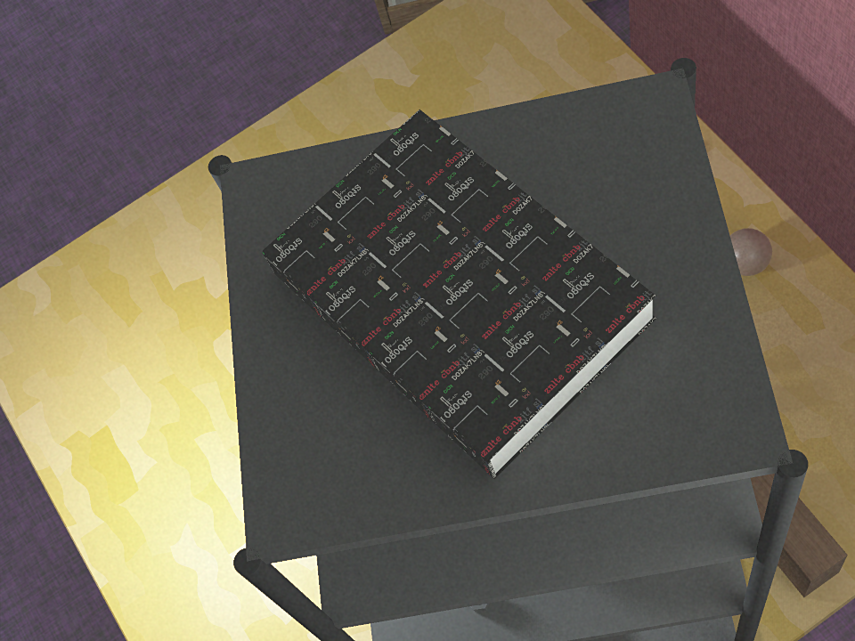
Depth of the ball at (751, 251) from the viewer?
About 4.8 feet
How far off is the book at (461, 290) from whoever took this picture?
About 2.7 feet
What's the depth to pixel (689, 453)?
About 2.6 feet
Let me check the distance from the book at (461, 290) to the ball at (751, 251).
About 2.4 feet
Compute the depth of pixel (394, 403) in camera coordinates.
About 2.8 feet
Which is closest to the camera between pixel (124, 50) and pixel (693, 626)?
Pixel (693, 626)
